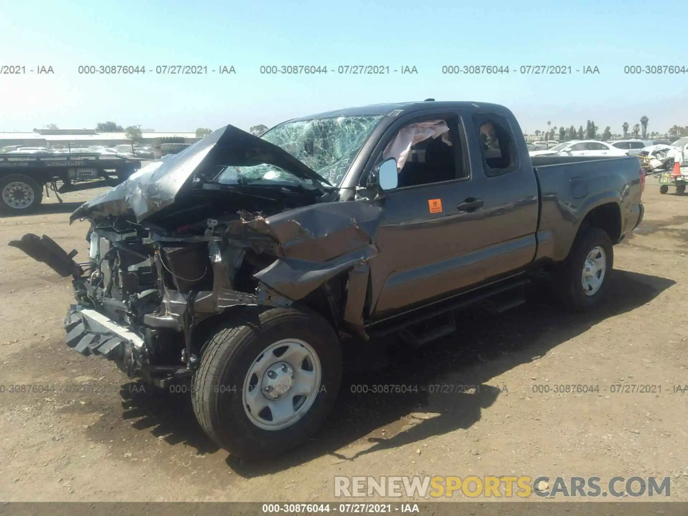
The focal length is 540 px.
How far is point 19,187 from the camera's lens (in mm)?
13578

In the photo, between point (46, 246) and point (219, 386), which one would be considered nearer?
point (219, 386)

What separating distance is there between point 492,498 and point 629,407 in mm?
1482

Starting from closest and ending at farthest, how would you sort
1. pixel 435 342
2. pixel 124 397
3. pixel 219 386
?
pixel 219 386, pixel 124 397, pixel 435 342

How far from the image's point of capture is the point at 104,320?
364 centimetres

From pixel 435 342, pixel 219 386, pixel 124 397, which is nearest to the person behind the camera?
pixel 219 386

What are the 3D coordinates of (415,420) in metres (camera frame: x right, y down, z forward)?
(0.48, 1.08, 3.58)

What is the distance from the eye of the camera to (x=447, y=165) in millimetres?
4215

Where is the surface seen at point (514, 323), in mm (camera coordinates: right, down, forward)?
(1683, 646, 5309)

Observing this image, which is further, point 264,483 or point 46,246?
point 46,246

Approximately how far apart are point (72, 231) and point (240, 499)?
8830mm

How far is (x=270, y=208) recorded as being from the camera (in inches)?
138

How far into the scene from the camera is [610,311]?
559 centimetres

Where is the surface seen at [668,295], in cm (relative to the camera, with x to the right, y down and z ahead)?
(365, 42, 604)

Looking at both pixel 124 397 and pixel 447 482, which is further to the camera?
pixel 124 397

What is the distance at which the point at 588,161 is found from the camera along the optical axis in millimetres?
5441

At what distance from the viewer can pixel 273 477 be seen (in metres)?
3.02

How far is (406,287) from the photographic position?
375 cm

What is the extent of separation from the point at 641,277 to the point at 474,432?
453 centimetres

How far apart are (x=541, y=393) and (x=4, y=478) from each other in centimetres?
346

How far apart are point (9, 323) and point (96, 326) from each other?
2.33 m

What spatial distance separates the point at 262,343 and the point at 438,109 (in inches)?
91.1

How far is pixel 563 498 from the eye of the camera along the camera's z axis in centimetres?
281
